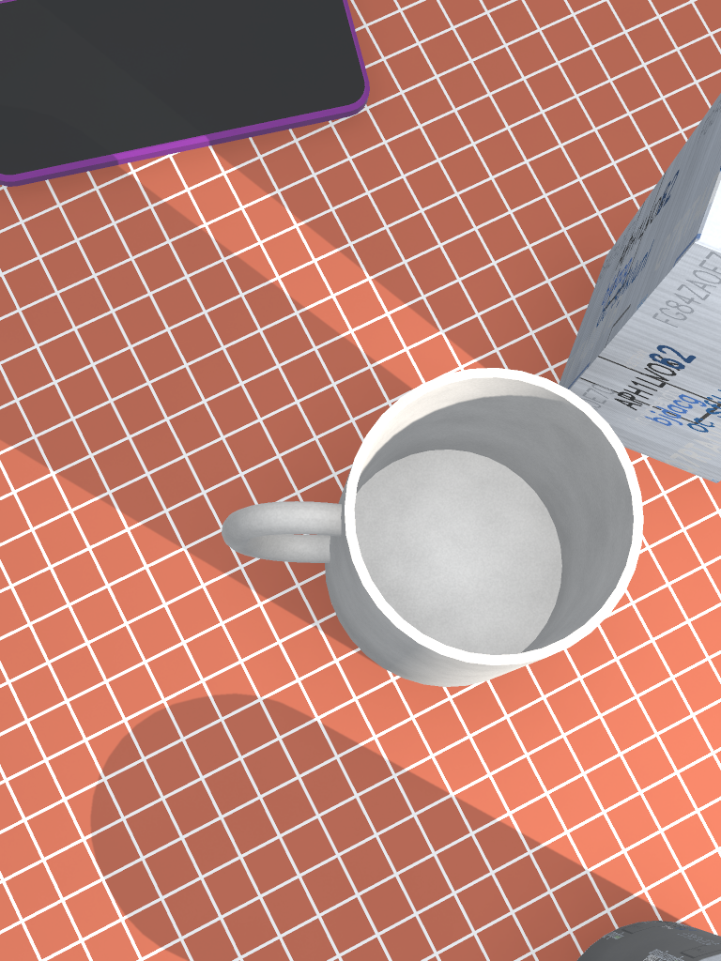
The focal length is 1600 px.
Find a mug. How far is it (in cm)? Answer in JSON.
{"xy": [468, 528], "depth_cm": 58.4}
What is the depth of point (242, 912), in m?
0.557
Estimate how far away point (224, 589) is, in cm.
57.7
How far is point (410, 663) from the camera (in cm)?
52.4
